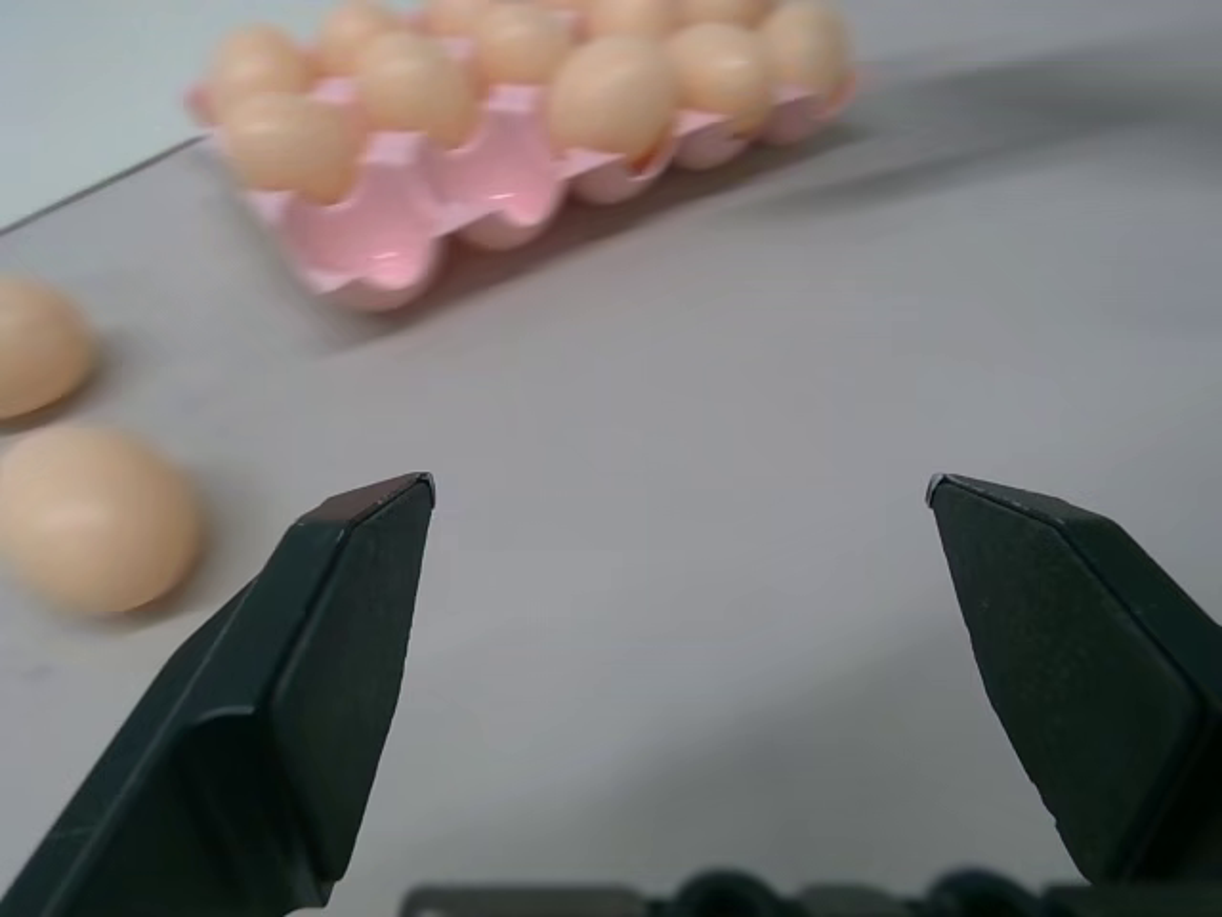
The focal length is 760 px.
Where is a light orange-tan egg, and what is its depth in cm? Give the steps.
Position in the image: (287, 142)
Edges: (223, 129), (357, 160)
Span in pixels = √((357 − 223)² + (160 − 129)²) = 138 px
True span ≈ 4.2 cm
Distance from the camera = focal length × true span ÷ span in pixels = 760 × 4.2 ÷ 138 = 23.1 cm
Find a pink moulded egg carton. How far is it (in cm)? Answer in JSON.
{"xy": [367, 253], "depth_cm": 24.0}
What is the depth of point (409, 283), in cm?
22.7
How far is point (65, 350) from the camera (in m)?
0.204
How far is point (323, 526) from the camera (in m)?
0.075
